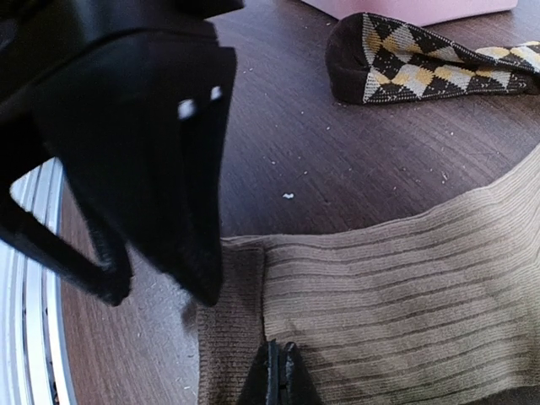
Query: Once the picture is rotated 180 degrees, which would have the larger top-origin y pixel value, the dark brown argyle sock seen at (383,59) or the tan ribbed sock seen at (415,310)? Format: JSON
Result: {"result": "the dark brown argyle sock"}
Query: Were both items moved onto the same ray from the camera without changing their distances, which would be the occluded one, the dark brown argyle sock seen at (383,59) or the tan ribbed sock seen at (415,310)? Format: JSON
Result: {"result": "the dark brown argyle sock"}
